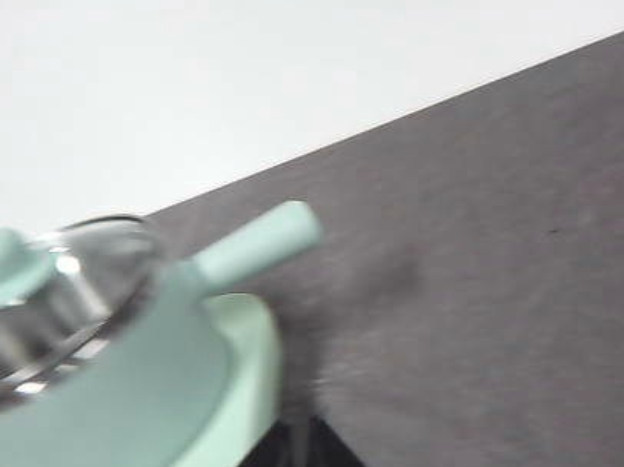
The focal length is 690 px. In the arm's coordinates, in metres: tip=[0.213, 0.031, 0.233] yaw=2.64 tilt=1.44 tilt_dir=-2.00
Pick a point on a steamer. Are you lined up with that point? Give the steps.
Steamer: pixel (97, 401)
Going straight down, the gripper lands: below the image
Error right in the image ≈ -0.147 m
Error up in the image ≈ 0.172 m
Image right, in the arm's axes = (cos(yaw), sin(yaw)) = (cos(2.64), sin(2.64)) = (-0.877, 0.481)
Image up, in the arm's axes = (-sin(yaw), cos(yaw)) = (-0.481, -0.877)
Move = error right × image right + error up × image up = -0.147 × (-0.877, 0.481) + 0.172 × (-0.481, -0.877) = (0.046, -0.222) m
Goal = tip + move = (0.213, 0.031) + (0.046, -0.222) = (0.259, -0.191) m
Distance to move = √(0.046² + (-0.222)²) = 0.227 m
Lined up (within 0.02 m)? 0.227 ≥ 0.02, so no
